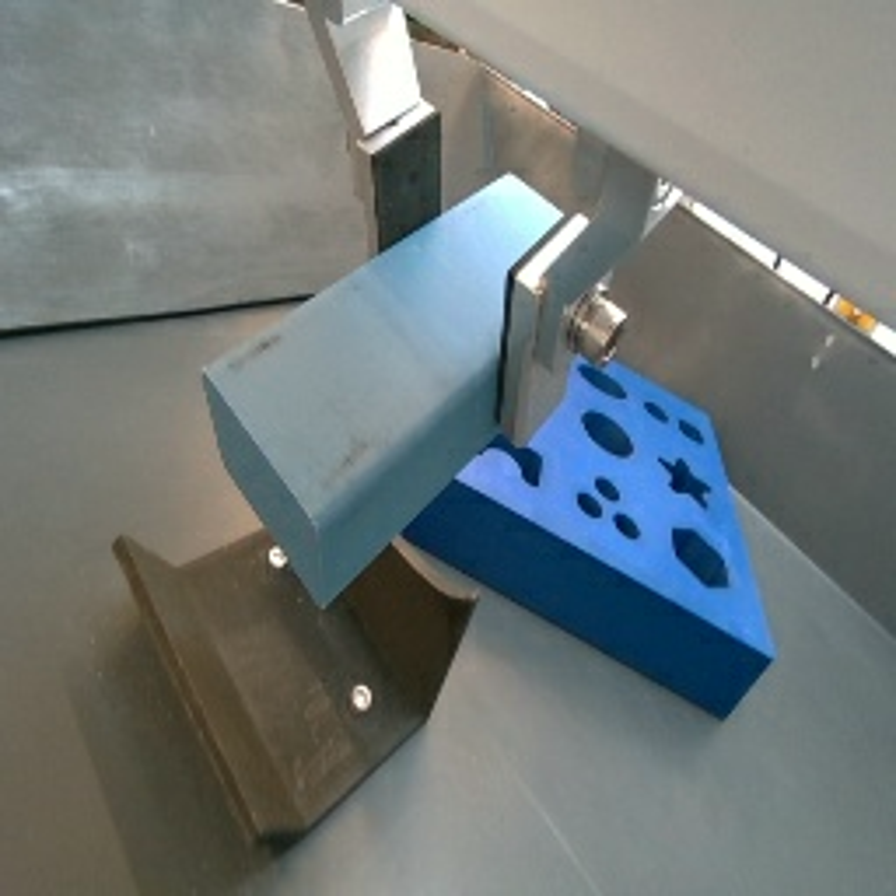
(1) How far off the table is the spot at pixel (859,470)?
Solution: approximately 7cm
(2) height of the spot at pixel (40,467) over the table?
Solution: approximately 0cm
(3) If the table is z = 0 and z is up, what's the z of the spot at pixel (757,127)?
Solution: approximately 24cm
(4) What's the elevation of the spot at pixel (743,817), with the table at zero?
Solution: approximately 0cm
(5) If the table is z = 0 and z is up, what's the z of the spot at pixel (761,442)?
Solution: approximately 4cm
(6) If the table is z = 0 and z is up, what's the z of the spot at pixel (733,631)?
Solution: approximately 5cm
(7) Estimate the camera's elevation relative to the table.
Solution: approximately 24cm
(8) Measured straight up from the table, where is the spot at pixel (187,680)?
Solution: approximately 4cm
